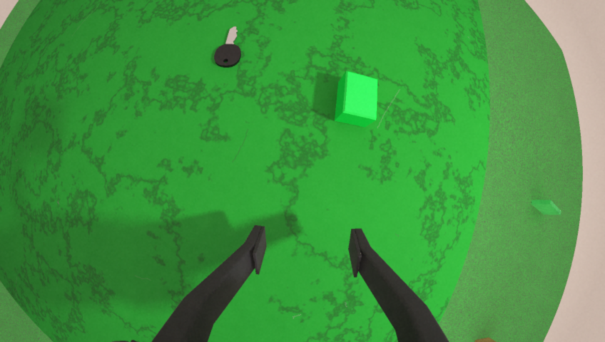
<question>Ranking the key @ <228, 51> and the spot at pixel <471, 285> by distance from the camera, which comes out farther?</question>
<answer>spot at pixel <471, 285></answer>
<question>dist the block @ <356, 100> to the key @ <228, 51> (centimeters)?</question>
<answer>10.8</answer>
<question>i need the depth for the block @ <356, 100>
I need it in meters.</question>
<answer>0.153</answer>
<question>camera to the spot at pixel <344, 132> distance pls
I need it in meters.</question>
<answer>0.173</answer>
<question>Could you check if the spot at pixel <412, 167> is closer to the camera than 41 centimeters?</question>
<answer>Yes.</answer>
